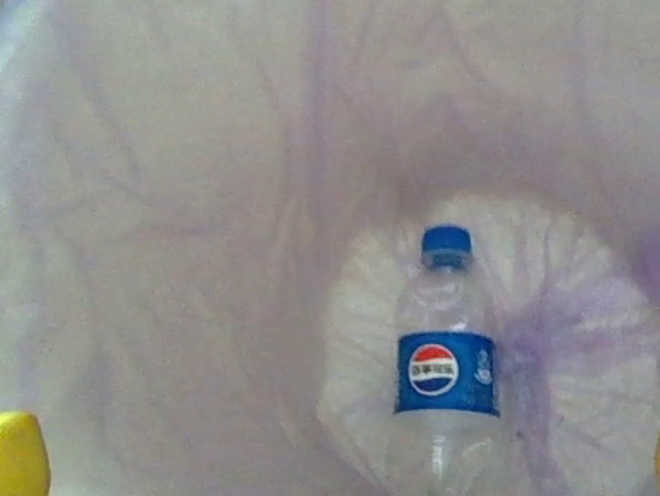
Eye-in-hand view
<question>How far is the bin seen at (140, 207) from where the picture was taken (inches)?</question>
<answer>The bin seen at (140, 207) sits about 9.1 inches away.</answer>
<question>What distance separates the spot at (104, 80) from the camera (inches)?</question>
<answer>Roughly 7.6 inches from the viewpoint.</answer>
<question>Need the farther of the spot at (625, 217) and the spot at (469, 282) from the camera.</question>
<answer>Farther: the spot at (469, 282)</answer>
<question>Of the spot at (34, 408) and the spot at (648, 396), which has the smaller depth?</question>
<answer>The spot at (34, 408) is the nearer one.</answer>
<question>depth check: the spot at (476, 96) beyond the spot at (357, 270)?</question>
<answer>no</answer>
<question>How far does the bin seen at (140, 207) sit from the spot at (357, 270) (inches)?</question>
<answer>My estimate is 8.6 inches.</answer>
